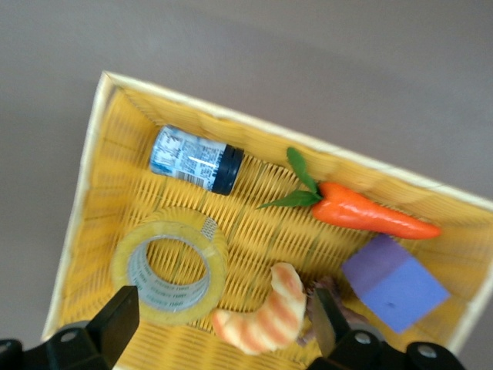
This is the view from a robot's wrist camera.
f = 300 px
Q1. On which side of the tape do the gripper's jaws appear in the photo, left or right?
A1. right

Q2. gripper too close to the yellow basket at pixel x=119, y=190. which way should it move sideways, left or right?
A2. right

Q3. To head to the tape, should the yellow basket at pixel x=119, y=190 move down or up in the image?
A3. down

